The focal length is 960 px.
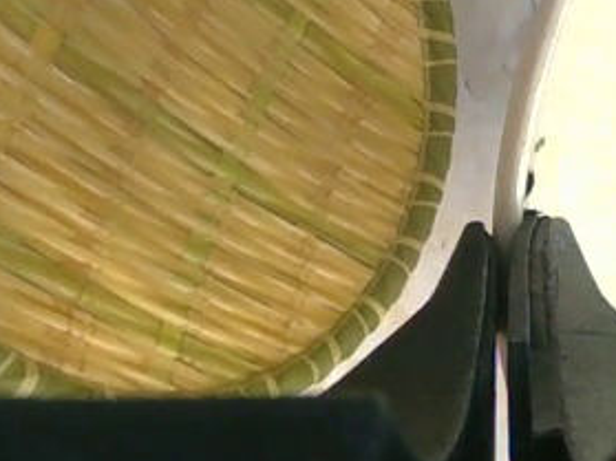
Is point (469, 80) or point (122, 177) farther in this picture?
point (469, 80)

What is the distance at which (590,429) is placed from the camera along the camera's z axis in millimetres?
72

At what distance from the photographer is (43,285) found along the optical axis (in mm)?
204

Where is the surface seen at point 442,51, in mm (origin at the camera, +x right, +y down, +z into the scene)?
(41, -54, 287)

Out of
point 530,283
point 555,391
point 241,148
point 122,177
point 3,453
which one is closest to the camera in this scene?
point 3,453

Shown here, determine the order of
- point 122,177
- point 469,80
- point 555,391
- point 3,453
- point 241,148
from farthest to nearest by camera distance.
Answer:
point 469,80, point 241,148, point 122,177, point 555,391, point 3,453

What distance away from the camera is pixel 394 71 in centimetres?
28.0

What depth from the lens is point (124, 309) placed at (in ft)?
0.711

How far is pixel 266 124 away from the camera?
253 millimetres

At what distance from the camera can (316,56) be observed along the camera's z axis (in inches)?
10.40

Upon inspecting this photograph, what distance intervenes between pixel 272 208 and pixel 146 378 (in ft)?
0.184

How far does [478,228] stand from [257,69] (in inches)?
5.16

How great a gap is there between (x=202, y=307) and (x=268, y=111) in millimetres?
54

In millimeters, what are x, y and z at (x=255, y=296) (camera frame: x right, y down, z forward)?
(-12, 16, 245)

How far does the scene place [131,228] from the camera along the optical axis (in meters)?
0.223

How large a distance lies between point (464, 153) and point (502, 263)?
9.10 inches

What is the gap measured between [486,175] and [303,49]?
0.122 meters

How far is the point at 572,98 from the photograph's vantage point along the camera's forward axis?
18.1 cm

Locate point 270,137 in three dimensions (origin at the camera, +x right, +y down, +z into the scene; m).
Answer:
(-0.009, -0.024, 0.253)

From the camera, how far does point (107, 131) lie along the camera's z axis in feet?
0.720

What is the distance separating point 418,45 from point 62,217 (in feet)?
0.399

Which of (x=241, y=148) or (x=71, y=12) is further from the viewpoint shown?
(x=241, y=148)

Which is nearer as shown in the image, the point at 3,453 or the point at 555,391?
the point at 3,453
